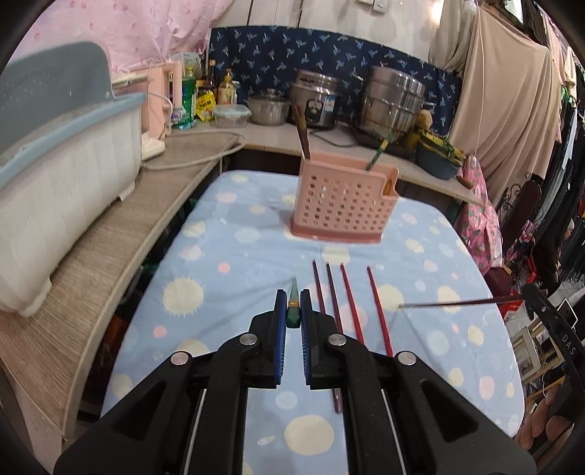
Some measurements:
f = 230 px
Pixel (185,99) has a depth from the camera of 25.0 in.
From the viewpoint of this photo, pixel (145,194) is 13.4 in away.
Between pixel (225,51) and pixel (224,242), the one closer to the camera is pixel (224,242).
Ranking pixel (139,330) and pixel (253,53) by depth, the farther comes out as pixel (253,53).
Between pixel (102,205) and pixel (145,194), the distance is 3.7 in.
